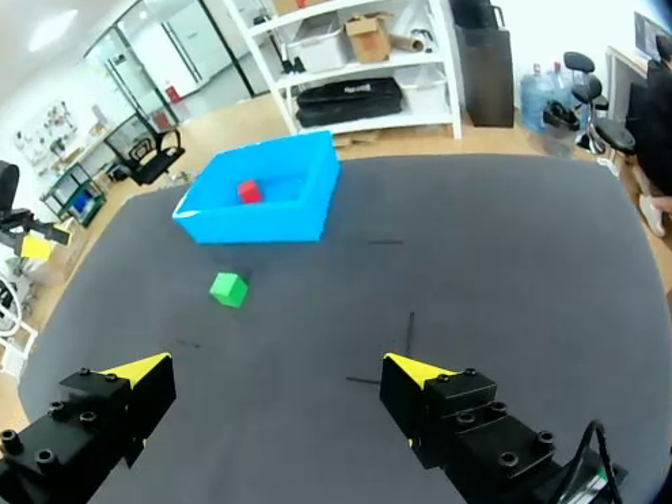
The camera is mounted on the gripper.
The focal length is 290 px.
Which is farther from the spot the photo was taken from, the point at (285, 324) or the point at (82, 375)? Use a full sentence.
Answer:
Of the pair the point at (285, 324) and the point at (82, 375), the one farther out is the point at (285, 324).
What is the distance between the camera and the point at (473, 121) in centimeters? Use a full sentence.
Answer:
The image puts the point at (473, 121) at a depth of 163.9 centimeters.
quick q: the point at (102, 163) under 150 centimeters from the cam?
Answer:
no
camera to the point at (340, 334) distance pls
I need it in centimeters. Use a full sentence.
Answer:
The z-distance from the camera to the point at (340, 334) is 28.3 centimeters.
